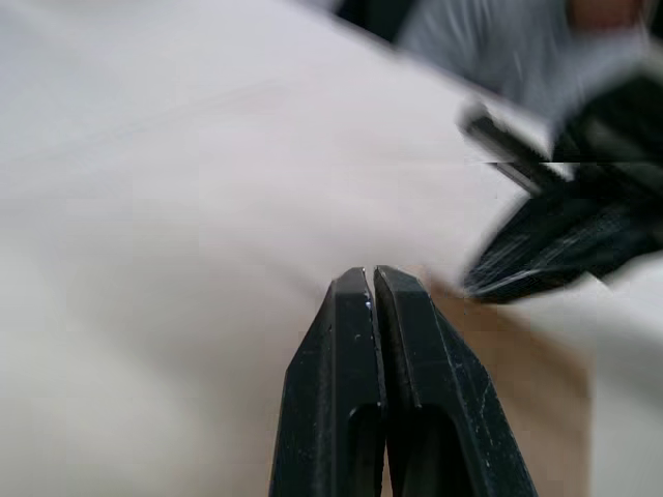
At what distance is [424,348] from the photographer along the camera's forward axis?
0.210 feet

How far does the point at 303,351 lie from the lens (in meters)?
0.068

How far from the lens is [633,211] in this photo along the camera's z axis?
135 millimetres

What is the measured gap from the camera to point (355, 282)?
3.37 inches

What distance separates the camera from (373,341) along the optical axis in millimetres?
66

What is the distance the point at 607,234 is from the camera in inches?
5.10

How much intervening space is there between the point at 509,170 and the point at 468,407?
125mm

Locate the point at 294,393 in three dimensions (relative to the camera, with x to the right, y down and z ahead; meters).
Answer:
(-0.005, 0.022, 0.060)

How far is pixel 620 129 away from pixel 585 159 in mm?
14

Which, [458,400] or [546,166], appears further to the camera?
[546,166]

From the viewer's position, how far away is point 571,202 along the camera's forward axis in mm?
137

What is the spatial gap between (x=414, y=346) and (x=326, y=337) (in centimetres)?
1.5

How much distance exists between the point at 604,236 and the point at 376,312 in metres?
0.093

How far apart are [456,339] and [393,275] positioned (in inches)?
0.83

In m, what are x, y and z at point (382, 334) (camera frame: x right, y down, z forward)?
(0.009, 0.016, 0.074)

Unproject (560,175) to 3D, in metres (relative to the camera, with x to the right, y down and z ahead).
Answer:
(0.083, -0.026, 0.147)

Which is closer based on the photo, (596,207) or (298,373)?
(298,373)

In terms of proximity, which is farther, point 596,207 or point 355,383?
point 596,207

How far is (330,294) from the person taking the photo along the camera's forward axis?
0.084 meters

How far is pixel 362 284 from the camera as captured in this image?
84 millimetres

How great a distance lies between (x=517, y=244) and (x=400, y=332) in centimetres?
7.3
